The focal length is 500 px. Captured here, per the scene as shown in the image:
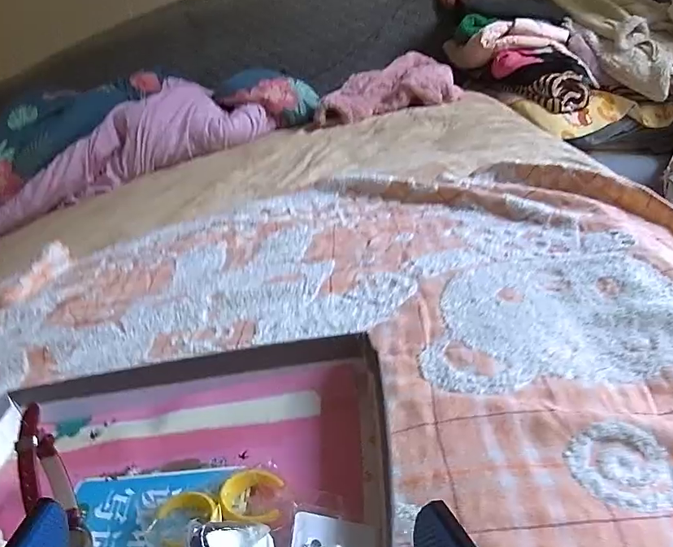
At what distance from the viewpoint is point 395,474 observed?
0.253 metres

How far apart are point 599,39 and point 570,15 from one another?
0.174 metres

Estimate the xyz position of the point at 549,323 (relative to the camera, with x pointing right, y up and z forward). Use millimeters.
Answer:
(163, -30, 355)

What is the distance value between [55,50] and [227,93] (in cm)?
120.5

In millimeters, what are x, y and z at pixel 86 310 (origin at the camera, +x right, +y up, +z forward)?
(-300, -38, 550)

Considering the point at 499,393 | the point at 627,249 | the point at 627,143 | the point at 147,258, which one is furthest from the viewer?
the point at 627,143

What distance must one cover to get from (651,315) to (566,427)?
146 millimetres

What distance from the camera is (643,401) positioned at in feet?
0.848

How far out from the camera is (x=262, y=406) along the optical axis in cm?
32.3

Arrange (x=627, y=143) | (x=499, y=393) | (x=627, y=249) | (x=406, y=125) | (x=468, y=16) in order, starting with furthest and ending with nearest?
(x=468, y=16)
(x=627, y=143)
(x=406, y=125)
(x=627, y=249)
(x=499, y=393)

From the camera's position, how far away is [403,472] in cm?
25.3

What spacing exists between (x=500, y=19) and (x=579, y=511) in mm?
1640

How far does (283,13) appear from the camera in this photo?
180.8 cm

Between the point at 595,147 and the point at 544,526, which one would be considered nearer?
the point at 544,526

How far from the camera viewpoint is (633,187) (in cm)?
51.3

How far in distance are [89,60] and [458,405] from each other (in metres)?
2.197

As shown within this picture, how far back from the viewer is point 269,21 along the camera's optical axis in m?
1.819

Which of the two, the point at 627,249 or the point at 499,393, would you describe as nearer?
the point at 499,393

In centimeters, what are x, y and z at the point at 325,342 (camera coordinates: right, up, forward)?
(-0.7, -4.5, 32.4)

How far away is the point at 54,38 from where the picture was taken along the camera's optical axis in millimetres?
1936

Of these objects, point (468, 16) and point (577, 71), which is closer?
point (577, 71)

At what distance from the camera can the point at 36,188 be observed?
1340 mm

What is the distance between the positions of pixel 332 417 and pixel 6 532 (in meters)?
0.234
